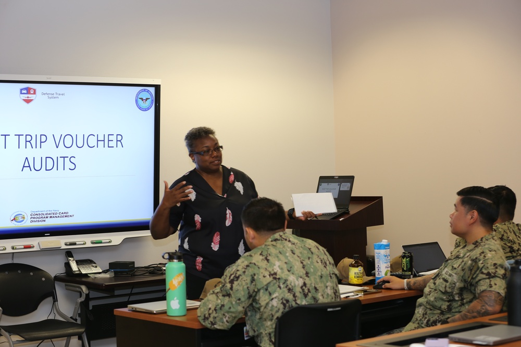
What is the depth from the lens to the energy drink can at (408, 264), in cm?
341.0
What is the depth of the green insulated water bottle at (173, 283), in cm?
242.8
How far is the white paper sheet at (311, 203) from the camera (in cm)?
317.4
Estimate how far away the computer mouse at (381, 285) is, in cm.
310.9
